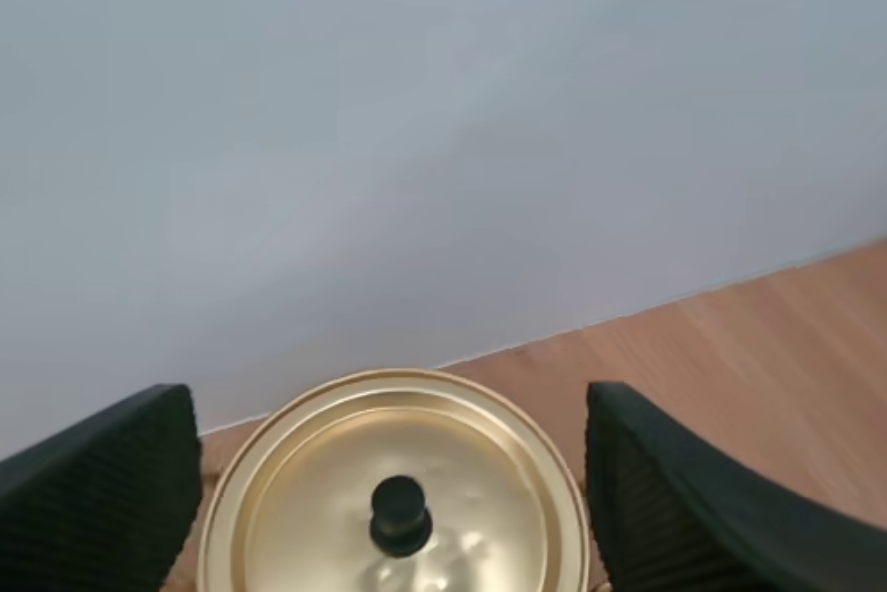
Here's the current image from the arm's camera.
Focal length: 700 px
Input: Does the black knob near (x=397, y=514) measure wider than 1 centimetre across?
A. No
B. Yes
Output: B.
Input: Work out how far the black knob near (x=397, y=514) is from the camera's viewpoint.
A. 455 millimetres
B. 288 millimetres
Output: B.
